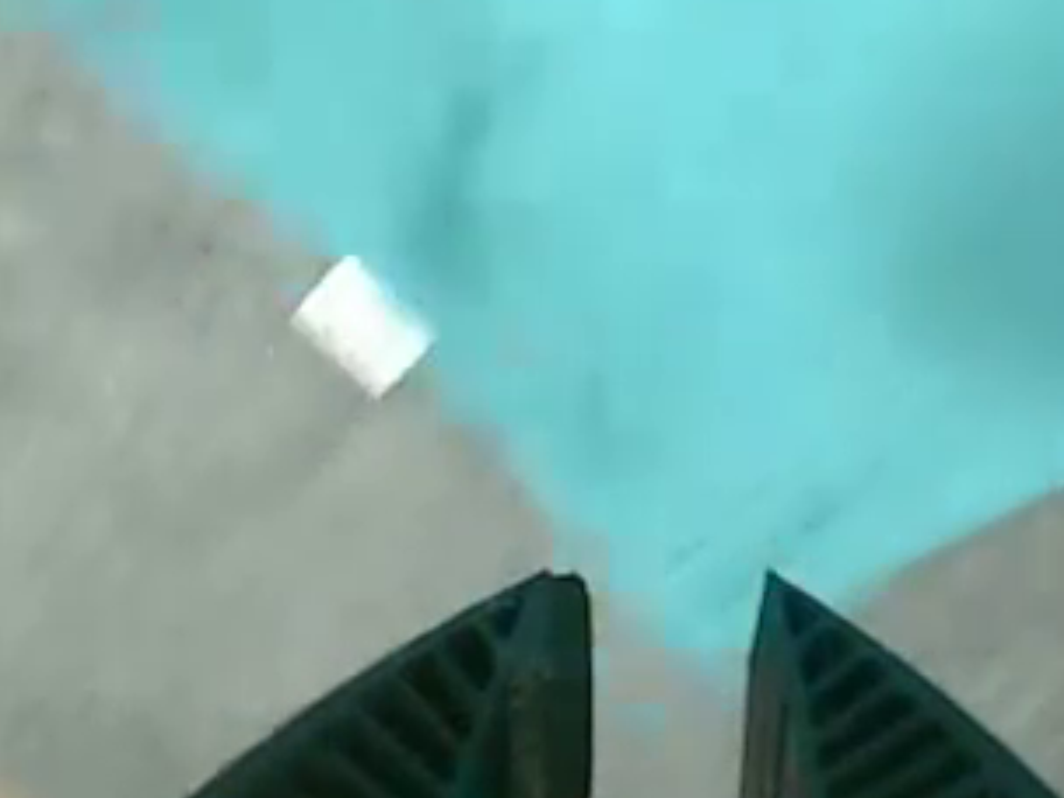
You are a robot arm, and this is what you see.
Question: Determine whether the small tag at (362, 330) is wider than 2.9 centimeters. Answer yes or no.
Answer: no

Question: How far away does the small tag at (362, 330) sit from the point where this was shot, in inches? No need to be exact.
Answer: 7 inches

